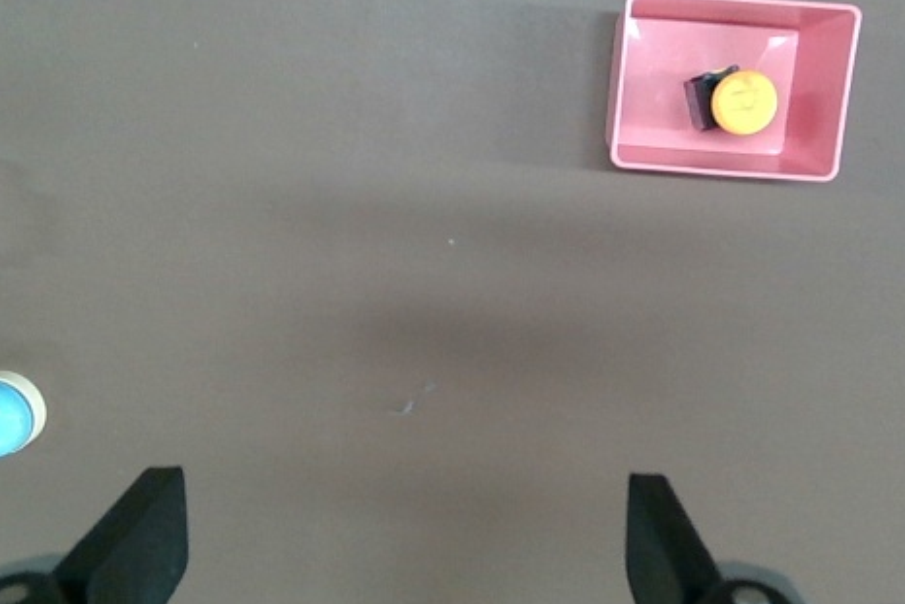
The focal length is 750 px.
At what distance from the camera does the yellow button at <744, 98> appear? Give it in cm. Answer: 45.3 cm.
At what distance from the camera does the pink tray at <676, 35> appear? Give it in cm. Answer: 52.3 cm.
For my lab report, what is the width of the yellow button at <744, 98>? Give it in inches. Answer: 1.5 in.
